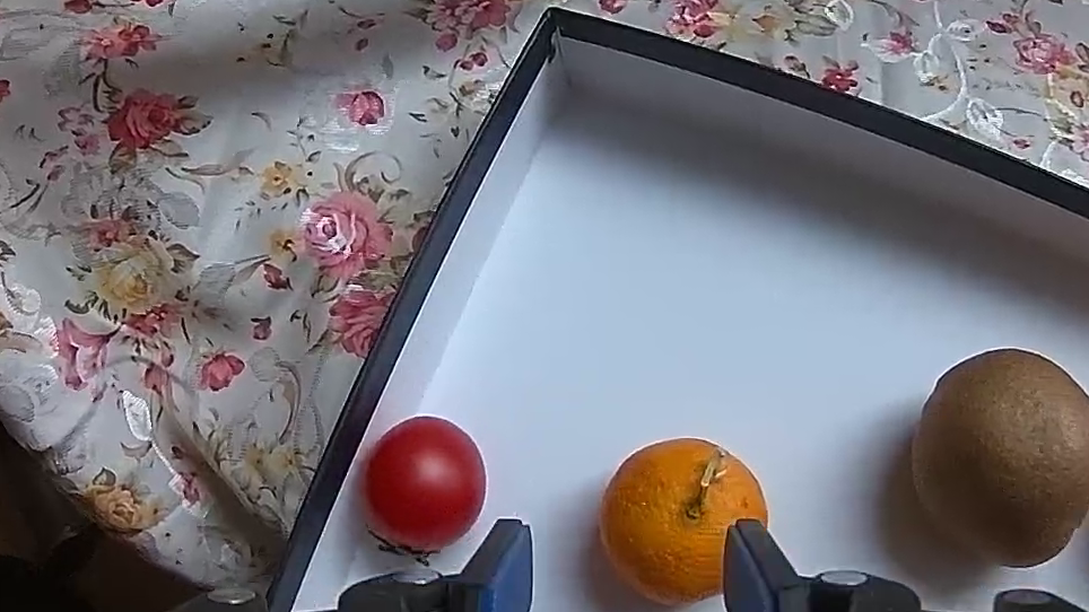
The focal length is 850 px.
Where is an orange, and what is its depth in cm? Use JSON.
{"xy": [674, 496], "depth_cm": 20.0}
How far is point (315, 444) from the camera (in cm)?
24.9
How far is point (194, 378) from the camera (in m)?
0.26
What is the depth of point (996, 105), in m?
0.27
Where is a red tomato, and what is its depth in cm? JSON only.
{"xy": [424, 471], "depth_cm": 21.1}
